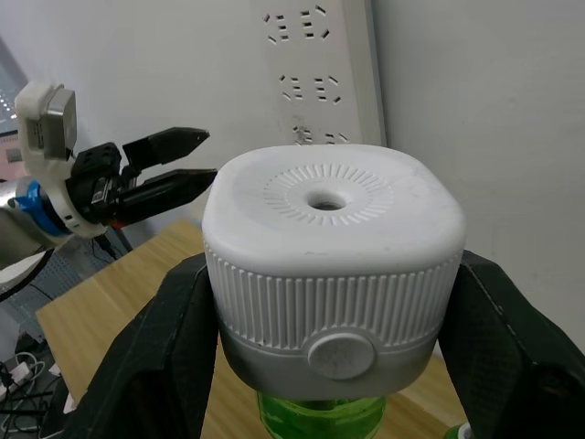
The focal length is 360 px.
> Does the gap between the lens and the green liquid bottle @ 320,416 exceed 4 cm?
Yes.
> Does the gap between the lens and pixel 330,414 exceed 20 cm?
No.
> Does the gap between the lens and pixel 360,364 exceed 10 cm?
No.
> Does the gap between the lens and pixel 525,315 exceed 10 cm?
No.
